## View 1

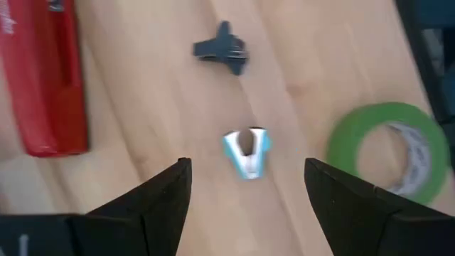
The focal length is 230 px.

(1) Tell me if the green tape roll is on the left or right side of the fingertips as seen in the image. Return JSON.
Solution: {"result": "right"}
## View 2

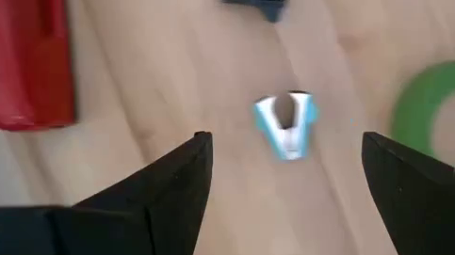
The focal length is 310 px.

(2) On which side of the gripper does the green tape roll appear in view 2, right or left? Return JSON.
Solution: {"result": "right"}
